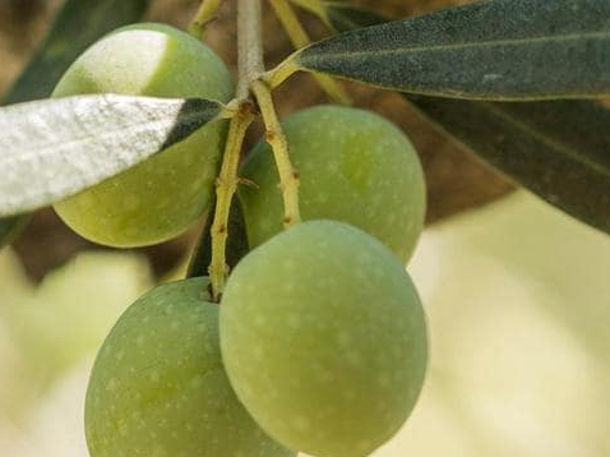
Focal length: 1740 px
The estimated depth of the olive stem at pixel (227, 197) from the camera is 17.3 centimeters.
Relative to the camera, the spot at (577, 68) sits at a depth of 16.2 centimeters.
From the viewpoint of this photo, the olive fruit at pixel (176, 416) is 16.2 centimeters away.
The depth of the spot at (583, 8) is 16.5 centimeters.
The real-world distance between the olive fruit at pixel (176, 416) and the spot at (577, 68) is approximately 5.0 centimeters.
